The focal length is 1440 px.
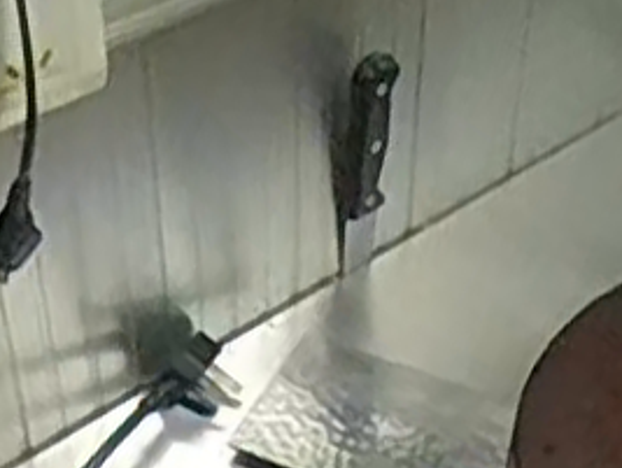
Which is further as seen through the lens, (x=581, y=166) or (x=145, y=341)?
(x=581, y=166)

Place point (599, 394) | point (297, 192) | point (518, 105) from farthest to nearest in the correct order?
point (518, 105) > point (297, 192) > point (599, 394)

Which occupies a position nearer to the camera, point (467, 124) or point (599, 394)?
point (599, 394)

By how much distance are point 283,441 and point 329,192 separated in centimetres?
14.2

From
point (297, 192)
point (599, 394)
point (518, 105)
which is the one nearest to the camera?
point (599, 394)

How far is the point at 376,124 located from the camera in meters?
0.748

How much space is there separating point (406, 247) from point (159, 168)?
0.212 meters

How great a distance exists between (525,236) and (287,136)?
0.188 meters

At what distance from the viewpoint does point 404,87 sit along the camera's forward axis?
806 mm

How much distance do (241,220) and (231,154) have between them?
0.049 meters

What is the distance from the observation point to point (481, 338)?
853 mm

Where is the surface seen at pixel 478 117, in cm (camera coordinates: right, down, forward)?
(10.0, -7.0, 85.9)

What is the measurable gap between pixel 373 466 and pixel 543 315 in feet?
0.590

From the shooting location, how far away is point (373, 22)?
76.3cm

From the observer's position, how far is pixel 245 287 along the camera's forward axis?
31.43 inches

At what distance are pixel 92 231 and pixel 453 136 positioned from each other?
25.1 centimetres

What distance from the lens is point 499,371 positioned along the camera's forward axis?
0.852 meters

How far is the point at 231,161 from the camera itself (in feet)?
2.412

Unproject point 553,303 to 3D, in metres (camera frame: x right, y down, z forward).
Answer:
(0.145, 0.042, 0.857)

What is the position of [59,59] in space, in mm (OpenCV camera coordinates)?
(-90, -63, 533)

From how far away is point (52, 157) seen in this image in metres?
0.643

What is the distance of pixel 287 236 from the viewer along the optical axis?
0.801m
